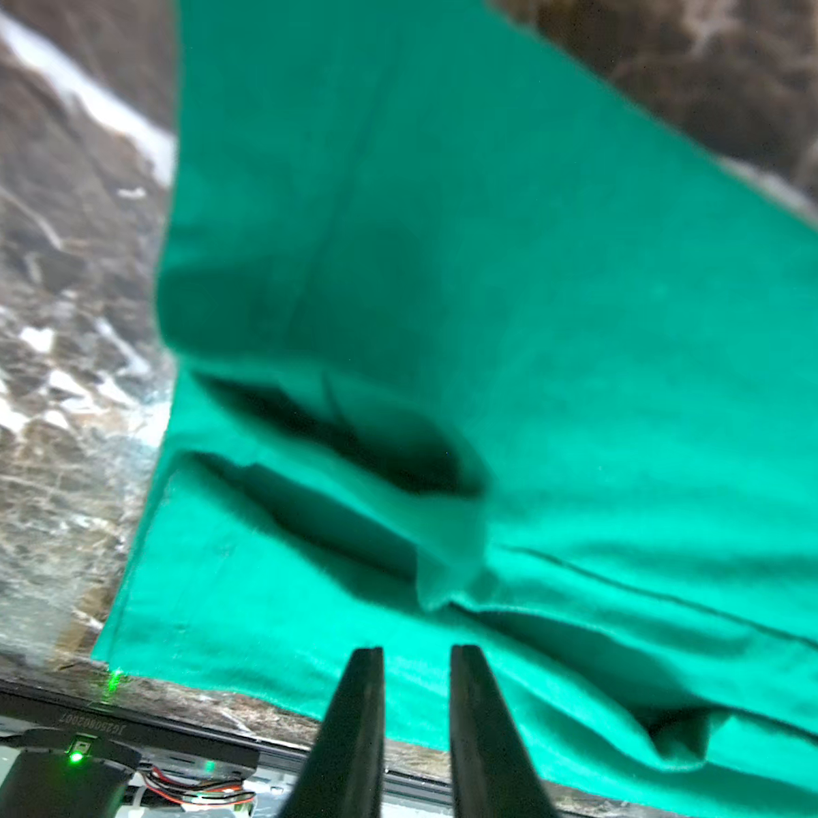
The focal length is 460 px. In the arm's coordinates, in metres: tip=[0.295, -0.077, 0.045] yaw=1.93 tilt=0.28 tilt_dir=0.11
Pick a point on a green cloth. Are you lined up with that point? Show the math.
Green cloth: pixel (567, 418)
Going straight down, the gripper lands at: (423, 532)
Offset right in the picture ≈ 0.028 m
Offset up in the picture ≈ 0.040 m
Picture right, in the arm's axes = (cos(yaw), sin(yaw)) = (cos(1.93), sin(1.93)) = (-0.352, 0.936)
Picture up, in the arm's axes = (-sin(yaw), cos(yaw)) = (-0.936, -0.352)
Move = offset right × picture right + offset up × picture up = 0.028 × (-0.352, 0.936) + 0.040 × (-0.936, -0.352) = (-0.047, 0.012) m
Goal = tip + move = (0.295, -0.077) + (-0.047, 0.012) = (0.248, -0.065) m
Length of the move = √((-0.047)² + 0.012²) = 0.049 m
Lined up (within 0.02 m)? 0.049 ≥ 0.02, so no
